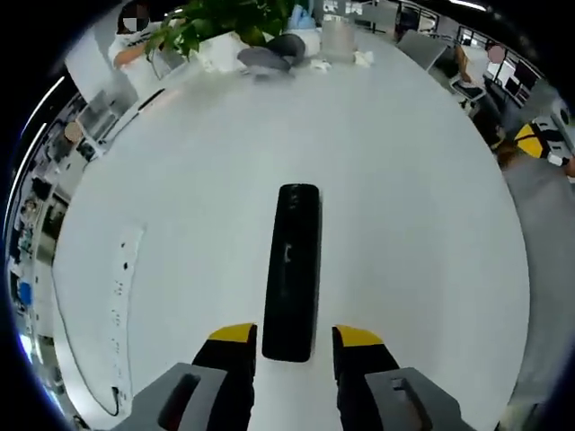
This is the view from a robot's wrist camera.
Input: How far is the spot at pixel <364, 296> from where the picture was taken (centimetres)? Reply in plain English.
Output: The depth of the spot at pixel <364, 296> is 14.4 cm.
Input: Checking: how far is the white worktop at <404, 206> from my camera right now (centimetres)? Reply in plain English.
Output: In this image, the depth of the white worktop at <404, 206> is roughly 17.0 cm.
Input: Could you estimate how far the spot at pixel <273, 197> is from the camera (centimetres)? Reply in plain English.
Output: From the viewpoint of this photo, the spot at pixel <273, 197> is 18.4 cm away.
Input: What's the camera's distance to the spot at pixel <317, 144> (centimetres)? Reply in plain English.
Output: The camera is separated from the spot at pixel <317, 144> by 20.7 cm.
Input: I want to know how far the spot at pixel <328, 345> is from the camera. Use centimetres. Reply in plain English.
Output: The z-distance from the camera to the spot at pixel <328, 345> is 13.1 cm.
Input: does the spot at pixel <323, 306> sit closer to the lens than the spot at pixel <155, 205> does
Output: yes
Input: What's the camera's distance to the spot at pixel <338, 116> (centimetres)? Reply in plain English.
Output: The range from the camera to the spot at pixel <338, 116> is 22.6 cm.
